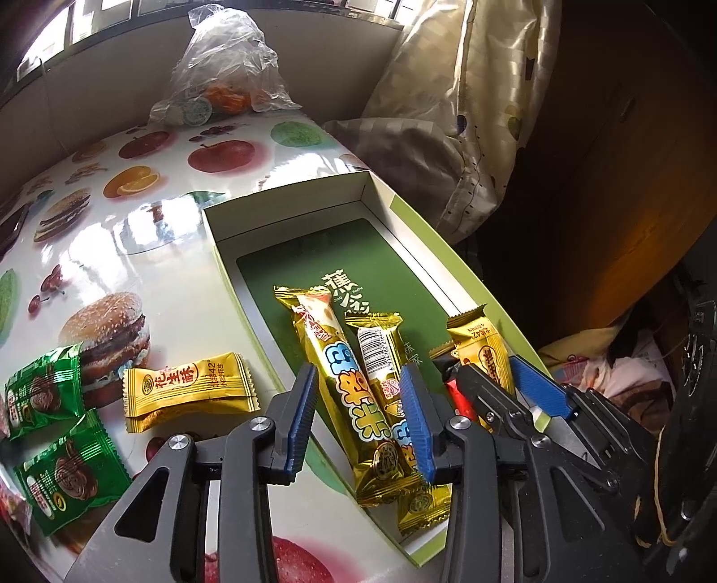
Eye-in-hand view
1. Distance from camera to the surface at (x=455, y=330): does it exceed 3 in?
yes
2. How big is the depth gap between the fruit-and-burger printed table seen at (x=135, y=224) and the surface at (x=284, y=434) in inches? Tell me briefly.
About 4.3 in further away.
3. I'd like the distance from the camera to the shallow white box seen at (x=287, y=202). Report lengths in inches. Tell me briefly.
About 7.9 in from the camera.
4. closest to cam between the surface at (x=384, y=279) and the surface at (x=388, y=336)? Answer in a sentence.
The nearer one is the surface at (x=388, y=336).
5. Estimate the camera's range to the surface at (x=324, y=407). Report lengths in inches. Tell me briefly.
Somewhere near 5.7 in.
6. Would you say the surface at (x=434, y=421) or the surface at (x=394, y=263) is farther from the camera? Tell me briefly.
Looks like the surface at (x=394, y=263).
